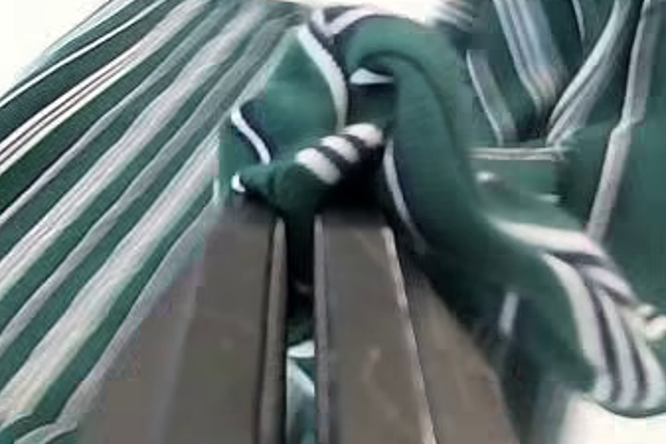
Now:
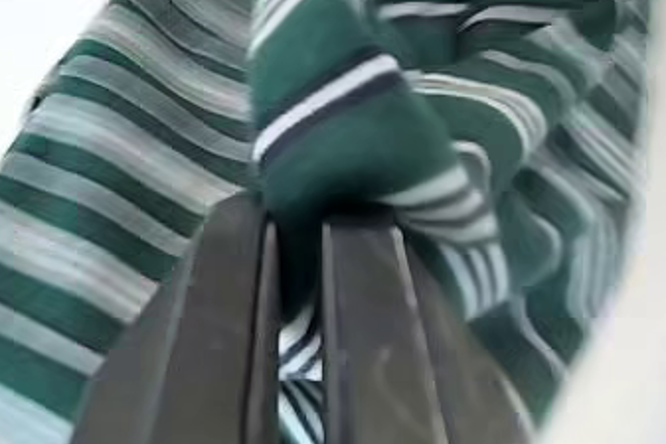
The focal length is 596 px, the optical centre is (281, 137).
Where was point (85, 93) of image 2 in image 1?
moved
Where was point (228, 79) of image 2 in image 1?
hidden
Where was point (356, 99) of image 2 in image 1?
moved
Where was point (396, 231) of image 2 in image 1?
on the gripper
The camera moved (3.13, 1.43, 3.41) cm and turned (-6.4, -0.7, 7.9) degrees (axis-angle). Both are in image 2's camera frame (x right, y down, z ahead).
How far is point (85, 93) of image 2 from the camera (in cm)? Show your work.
Same point in image 1: it moved, so can't triangulate
Depth ≈ 18.8 cm
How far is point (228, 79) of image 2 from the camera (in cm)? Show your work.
Same point in image 1: hidden, so can't triangulate
Depth ≈ 20.2 cm
